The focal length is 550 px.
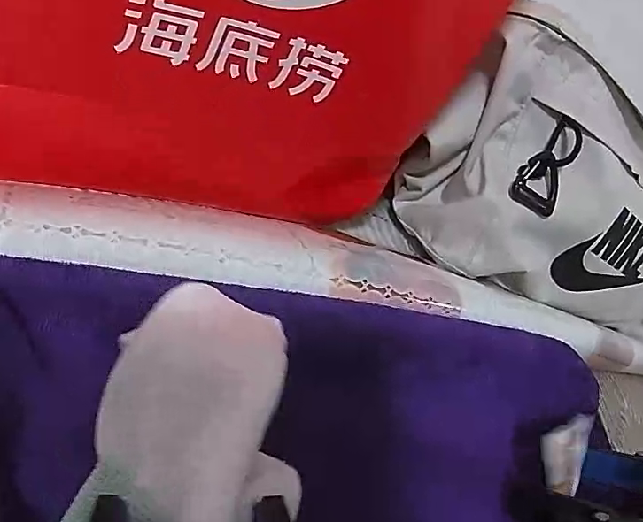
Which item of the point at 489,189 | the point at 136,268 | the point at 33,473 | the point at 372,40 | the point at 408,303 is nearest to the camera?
the point at 33,473

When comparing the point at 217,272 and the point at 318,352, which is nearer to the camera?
the point at 217,272

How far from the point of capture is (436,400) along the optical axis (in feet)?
0.85

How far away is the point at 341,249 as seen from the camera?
0.25m

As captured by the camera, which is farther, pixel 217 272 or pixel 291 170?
pixel 291 170

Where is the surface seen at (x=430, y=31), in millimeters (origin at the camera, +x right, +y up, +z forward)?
(54, 106, 233)

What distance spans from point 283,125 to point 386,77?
54 millimetres

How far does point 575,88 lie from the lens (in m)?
0.31

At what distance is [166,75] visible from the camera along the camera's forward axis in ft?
0.70

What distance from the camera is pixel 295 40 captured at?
0.714 ft

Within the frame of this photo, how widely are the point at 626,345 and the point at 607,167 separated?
16.6cm

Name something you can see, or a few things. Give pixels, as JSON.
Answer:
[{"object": "white sock", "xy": [198, 431]}]

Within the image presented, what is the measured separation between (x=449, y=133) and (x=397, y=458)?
7.43 inches

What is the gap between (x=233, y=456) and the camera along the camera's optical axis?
12.4 cm

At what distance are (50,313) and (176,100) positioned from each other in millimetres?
113

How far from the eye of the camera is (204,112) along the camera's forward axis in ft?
0.76

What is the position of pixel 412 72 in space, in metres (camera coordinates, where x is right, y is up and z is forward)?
(0.046, 0.090, 0.248)

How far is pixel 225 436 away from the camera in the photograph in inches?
4.96
